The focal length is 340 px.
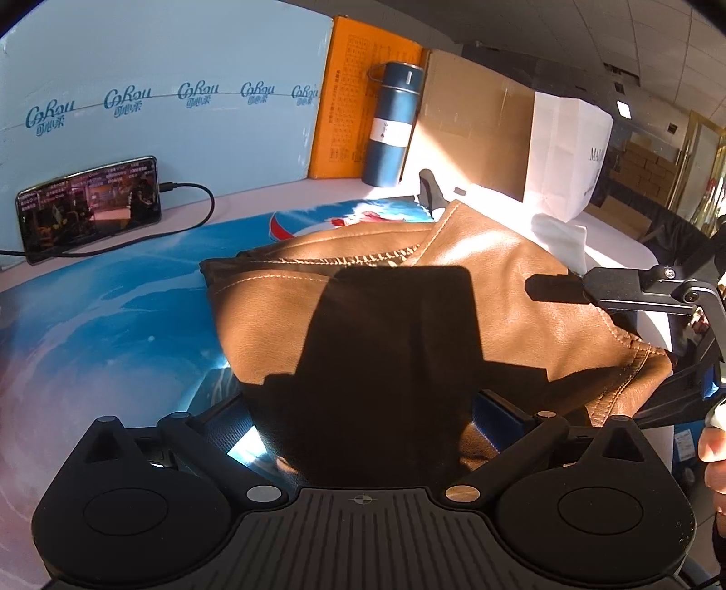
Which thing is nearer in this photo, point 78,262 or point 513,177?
point 78,262

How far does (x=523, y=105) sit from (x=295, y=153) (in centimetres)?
51.7

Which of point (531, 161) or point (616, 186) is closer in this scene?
point (531, 161)

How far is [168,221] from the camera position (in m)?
0.31

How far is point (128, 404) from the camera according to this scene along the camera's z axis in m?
0.14

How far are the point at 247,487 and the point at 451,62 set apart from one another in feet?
2.25

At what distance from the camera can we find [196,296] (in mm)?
216

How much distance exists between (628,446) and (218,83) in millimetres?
452

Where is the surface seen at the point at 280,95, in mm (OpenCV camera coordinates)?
(-113, -292, 378)

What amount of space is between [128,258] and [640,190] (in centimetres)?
473.4

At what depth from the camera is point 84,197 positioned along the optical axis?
0.748ft

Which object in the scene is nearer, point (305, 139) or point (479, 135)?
point (305, 139)

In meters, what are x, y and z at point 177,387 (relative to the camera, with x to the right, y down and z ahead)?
(-0.096, 0.039, 0.153)

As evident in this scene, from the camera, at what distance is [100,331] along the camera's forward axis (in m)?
0.17

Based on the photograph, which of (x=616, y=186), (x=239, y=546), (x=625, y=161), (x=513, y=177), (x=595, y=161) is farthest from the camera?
(x=625, y=161)

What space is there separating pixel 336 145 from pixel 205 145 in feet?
0.79

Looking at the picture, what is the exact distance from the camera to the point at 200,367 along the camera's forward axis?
0.552ft

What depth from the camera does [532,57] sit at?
386.6cm

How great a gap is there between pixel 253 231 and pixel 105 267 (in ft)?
0.49

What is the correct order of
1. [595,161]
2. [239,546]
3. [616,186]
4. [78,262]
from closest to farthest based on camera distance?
[239,546], [78,262], [595,161], [616,186]

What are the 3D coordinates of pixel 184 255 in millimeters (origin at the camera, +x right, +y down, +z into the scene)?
(-153, -49, 258)

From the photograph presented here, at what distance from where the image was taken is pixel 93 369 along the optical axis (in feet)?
0.47

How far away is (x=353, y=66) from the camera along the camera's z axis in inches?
17.15
